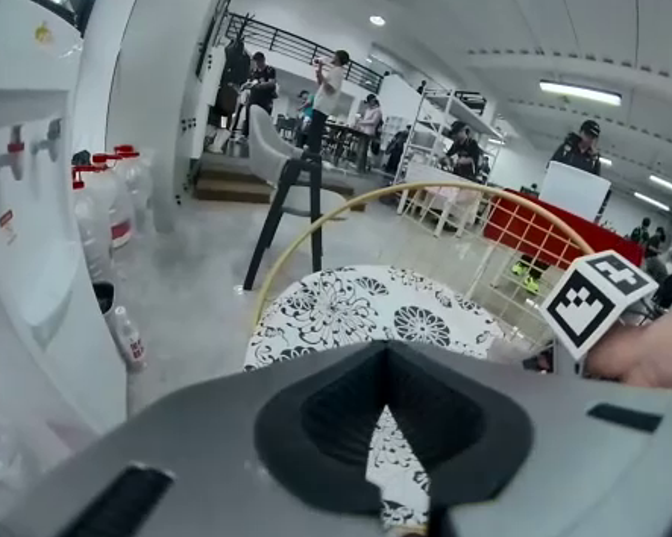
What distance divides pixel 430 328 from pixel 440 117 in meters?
3.70

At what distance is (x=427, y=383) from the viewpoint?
3.10 inches

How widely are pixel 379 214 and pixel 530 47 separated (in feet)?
10.69

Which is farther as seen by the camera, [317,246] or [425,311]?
[317,246]

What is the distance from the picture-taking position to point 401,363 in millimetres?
94

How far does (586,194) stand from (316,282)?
138.2 centimetres

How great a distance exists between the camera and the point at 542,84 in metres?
1.76

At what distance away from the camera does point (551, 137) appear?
313.7cm

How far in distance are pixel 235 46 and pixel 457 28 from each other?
2.96 metres

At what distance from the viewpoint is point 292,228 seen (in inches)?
71.48

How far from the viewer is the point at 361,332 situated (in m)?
0.38

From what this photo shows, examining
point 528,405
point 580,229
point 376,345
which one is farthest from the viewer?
point 580,229

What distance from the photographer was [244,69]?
2.17 metres

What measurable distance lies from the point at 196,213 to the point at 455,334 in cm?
187.0

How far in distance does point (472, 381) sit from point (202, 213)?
1970 mm

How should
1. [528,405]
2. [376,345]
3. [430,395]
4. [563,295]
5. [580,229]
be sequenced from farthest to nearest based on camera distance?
[580,229], [563,295], [376,345], [430,395], [528,405]

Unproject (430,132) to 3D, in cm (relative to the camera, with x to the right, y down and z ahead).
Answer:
(136.1, -204.5, 286.1)

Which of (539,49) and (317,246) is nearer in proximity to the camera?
(317,246)

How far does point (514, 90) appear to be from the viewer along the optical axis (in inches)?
103.83

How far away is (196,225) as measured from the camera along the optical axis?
149.6 centimetres

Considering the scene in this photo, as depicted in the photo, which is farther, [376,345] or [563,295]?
[563,295]

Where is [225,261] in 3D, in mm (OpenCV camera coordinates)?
(-603, -26, 1243)

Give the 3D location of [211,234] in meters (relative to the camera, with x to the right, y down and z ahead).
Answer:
(-0.812, -0.200, 1.449)
